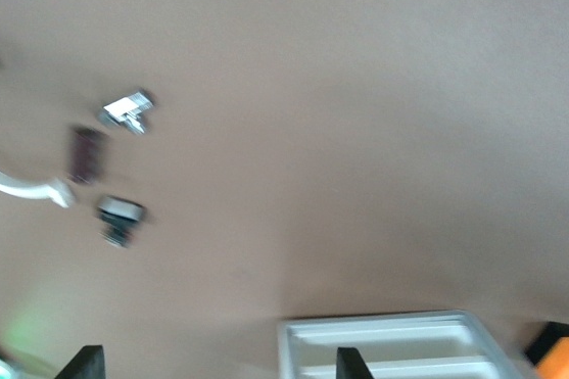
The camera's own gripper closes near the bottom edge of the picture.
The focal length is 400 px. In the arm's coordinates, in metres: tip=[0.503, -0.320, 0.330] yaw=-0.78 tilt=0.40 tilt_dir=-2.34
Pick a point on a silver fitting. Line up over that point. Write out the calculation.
Silver fitting: at (123, 112)
Where the gripper would land: (233, 138)
Offset right in the image ≈ -0.119 m
Offset up in the image ≈ 0.036 m
Image right, in the arm's axes = (cos(yaw), sin(yaw)) = (cos(-0.78), sin(-0.78)) = (0.711, -0.703)
Image up, in the arm's axes = (-sin(yaw), cos(yaw)) = (0.703, 0.711)
Move = offset right × image right + offset up × image up = -0.119 × (0.711, -0.703) + 0.036 × (0.703, 0.711) = (-0.059, 0.109) m
Goal = tip + move = (0.503, -0.320) + (-0.059, 0.109) = (0.444, -0.211) m
Length of the move = √((-0.059)² + 0.109²) = 0.124 m
Already lined up (within 0.02 m)? 0.124 ≥ 0.02, so no
